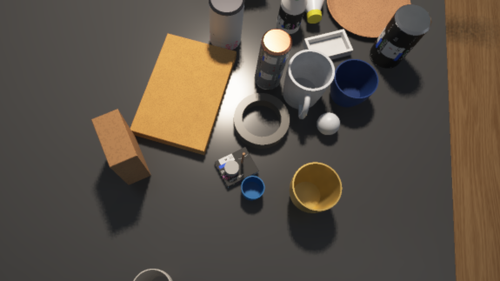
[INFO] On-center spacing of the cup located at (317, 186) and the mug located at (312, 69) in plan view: 21 centimetres
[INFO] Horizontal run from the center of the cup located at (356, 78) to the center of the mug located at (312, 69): 9 centimetres
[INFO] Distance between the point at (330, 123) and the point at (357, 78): 13 centimetres
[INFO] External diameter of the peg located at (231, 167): 3 centimetres
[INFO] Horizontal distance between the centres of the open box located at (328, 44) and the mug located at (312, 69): 12 centimetres
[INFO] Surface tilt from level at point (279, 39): 0 deg
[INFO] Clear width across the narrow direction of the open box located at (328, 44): 4 centimetres
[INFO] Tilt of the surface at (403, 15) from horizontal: 2 deg
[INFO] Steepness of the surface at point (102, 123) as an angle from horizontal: 0 deg
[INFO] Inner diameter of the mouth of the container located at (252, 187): 4 centimetres
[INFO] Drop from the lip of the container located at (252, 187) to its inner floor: 3 centimetres
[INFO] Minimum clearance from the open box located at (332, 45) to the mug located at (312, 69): 3 centimetres
